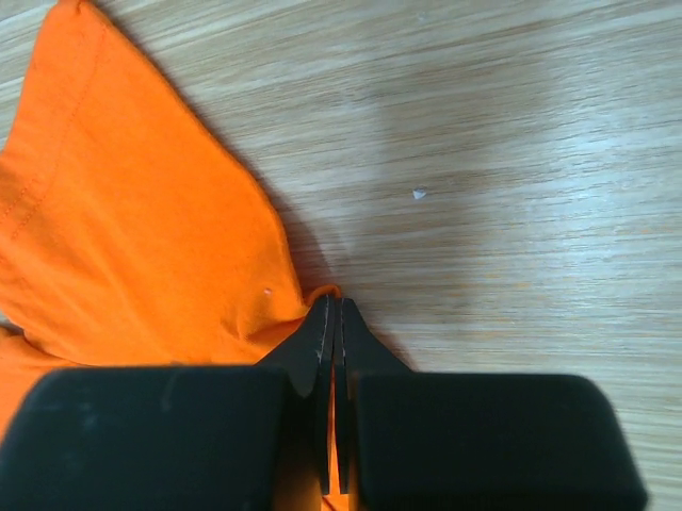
(1) Of the spot at pixel (252,73) and the orange cloth at (139,234), which has the smaller depth?
Solution: the spot at pixel (252,73)
(2) What is the distance between the camera and the spot at pixel (547,359)?
Solution: 137 mm
(3) Quick sanity check: the spot at pixel (85,175) more than 400 mm out from the camera?
Solution: no
(4) the spot at pixel (309,244) further than 63 mm from cam
Solution: yes
